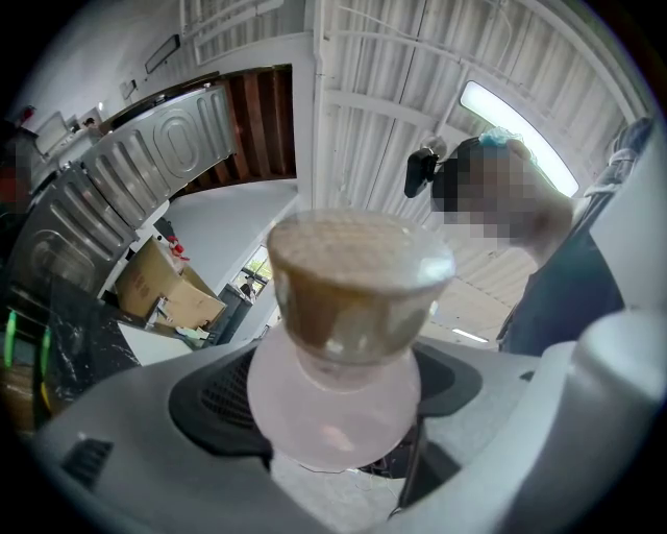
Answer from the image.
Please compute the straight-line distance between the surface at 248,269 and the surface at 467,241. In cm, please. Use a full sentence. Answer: A straight line from the surface at 248,269 to the surface at 467,241 would be 460 centimeters long.
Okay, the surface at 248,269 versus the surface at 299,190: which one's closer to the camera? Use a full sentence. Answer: Weighing the surface at 248,269 against the surface at 299,190 for camera distance, the nearer is the surface at 299,190.
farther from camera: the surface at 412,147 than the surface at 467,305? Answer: No
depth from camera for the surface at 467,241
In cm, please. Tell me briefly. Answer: The surface at 467,241 is at a depth of 168 centimeters.
